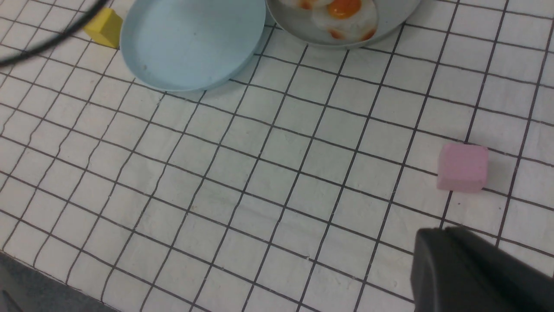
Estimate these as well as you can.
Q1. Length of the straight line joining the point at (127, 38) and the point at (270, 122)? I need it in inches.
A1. 8.8

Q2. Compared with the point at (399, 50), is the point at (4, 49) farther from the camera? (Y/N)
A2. Y.

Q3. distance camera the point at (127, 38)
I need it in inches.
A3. 19.6

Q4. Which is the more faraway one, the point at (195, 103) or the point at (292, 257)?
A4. point at (195, 103)

